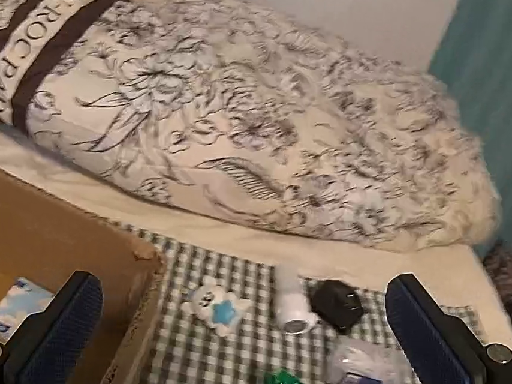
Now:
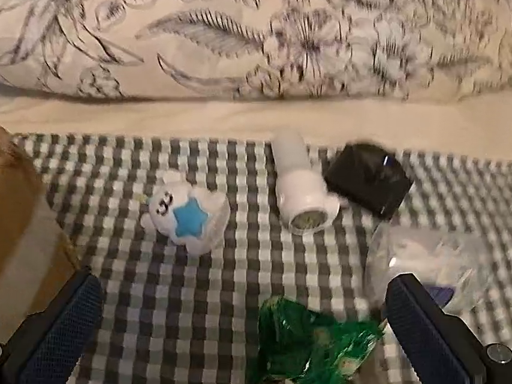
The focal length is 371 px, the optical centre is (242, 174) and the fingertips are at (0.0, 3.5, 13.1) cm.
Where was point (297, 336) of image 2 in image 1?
out of view
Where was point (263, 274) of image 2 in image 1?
[260, 356]
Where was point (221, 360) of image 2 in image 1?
out of view
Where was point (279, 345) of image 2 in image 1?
out of view
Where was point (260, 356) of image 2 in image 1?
out of view
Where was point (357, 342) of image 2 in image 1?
out of view
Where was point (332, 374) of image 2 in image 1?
out of view
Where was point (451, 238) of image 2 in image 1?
[385, 351]
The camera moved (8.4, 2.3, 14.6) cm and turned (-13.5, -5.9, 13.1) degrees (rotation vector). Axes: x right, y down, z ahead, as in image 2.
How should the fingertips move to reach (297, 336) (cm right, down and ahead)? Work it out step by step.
Same point in image 1: out of view, so can't triangulate
Depth ≈ 20.0 cm
Right of the camera ≈ 3.2 cm
Down from the camera ≈ 9.4 cm
Offset = (right, down, depth) − fingertips = (3.2, 9.4, 20.0) − (0.0, 3.5, 13.1) = (3.2, 5.9, 6.9) cm
Would closing now pinch that exact spot? no
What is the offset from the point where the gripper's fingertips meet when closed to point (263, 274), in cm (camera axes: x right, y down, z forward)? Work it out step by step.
Same point in image 1: (260, 356)
Lens distortion: too large to triangulate
Depth ≈ 27.8 cm
Right of the camera ≈ 1.6 cm
Down from the camera ≈ 7.7 cm
Offset = (right, down, depth) − fingertips = (1.6, 7.7, 27.8) − (0.0, 3.5, 13.1) = (1.6, 4.2, 14.7) cm
Would closing now pinch that exact spot? no
